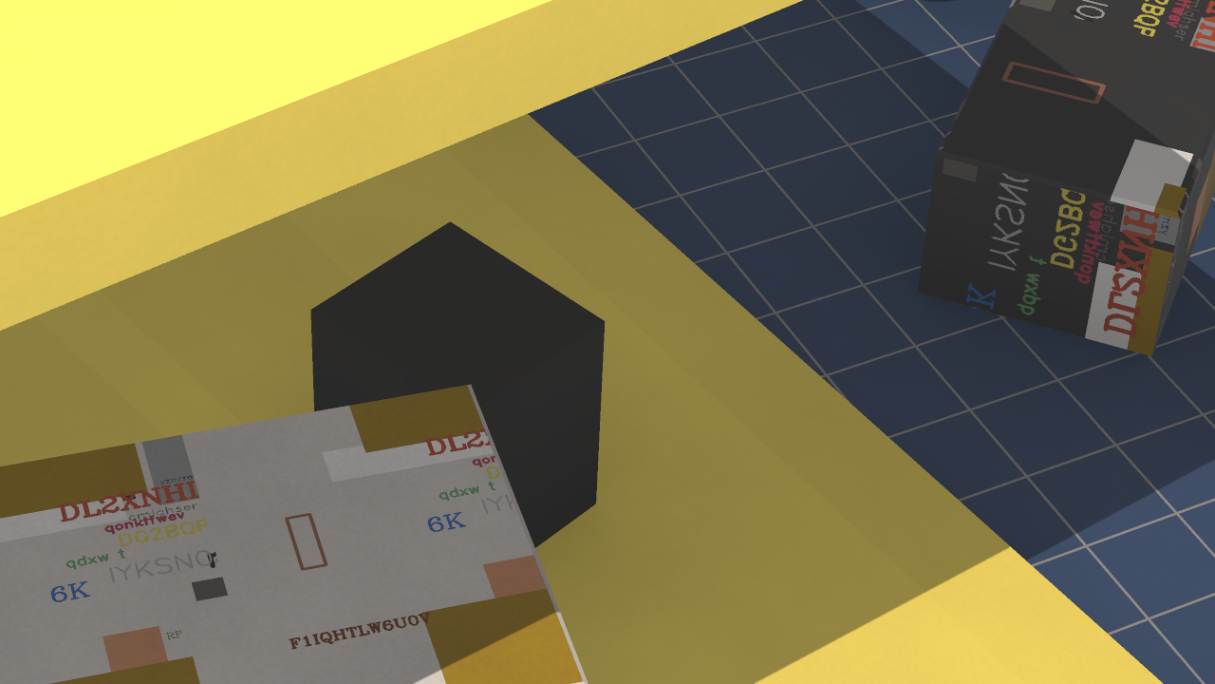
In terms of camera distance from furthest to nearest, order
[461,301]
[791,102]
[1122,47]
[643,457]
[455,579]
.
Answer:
[791,102] > [1122,47] > [643,457] > [461,301] > [455,579]

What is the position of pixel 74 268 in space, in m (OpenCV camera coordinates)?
(-0.049, -0.007, 0.290)

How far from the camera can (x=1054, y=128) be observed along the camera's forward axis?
0.625m

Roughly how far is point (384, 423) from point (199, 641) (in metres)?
0.051

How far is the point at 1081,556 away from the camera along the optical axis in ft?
1.933

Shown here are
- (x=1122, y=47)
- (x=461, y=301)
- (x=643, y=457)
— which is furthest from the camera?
(x=1122, y=47)

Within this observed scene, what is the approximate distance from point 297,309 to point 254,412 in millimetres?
30

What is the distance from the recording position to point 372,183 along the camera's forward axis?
643mm

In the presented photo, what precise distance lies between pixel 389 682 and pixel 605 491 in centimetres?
14.5

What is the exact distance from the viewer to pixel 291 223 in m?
0.632

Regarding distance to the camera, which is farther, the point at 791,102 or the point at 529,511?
the point at 791,102

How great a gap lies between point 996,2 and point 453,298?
21.7 centimetres

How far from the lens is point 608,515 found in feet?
1.885

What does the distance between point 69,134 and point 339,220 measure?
13.55 inches

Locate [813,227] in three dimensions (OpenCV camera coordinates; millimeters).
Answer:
(43, -24, 658)

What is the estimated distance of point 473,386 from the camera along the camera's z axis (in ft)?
1.750

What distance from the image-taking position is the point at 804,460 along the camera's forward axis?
0.587 m

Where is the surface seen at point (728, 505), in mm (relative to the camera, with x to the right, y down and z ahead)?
(22, 30, 577)

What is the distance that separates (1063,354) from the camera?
0.631 m

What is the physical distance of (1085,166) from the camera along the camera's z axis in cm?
61.6

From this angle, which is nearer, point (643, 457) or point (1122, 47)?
point (643, 457)

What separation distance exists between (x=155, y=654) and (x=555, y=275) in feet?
0.651

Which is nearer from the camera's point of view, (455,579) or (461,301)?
(455,579)
